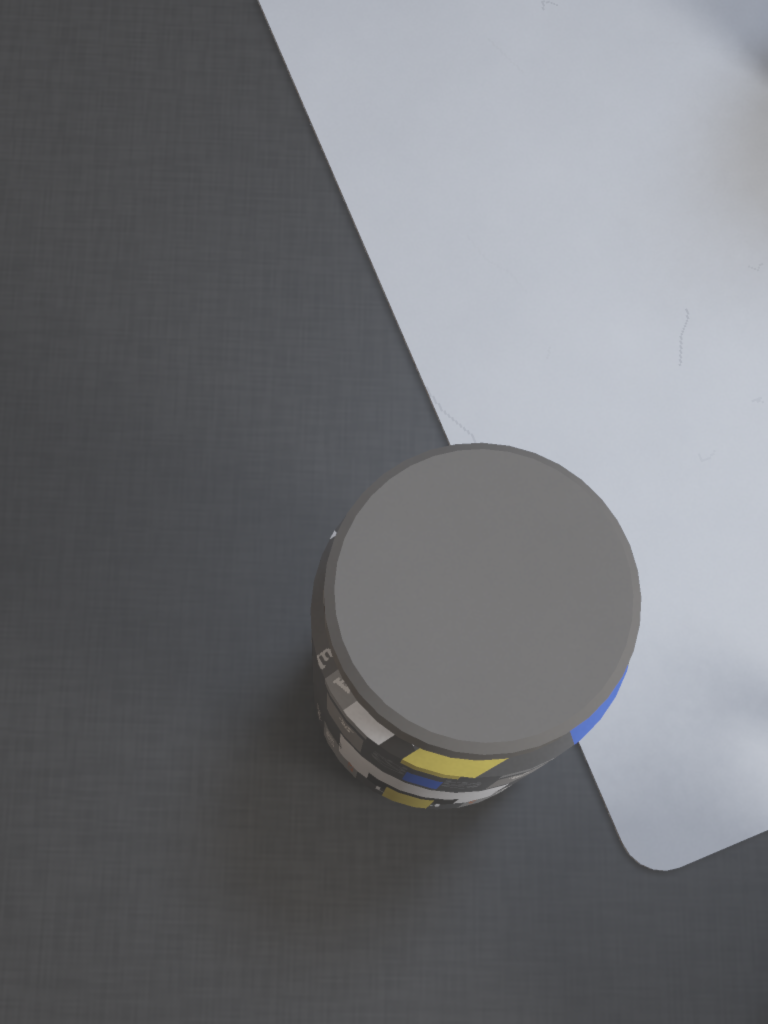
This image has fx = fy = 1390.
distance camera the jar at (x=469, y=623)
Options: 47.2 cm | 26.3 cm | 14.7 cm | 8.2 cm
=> 26.3 cm
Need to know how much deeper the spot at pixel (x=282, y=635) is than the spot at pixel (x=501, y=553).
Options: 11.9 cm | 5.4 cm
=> 11.9 cm
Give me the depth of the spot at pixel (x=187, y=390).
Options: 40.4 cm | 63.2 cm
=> 40.4 cm
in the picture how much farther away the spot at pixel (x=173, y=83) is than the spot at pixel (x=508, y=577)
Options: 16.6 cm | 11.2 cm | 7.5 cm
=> 16.6 cm
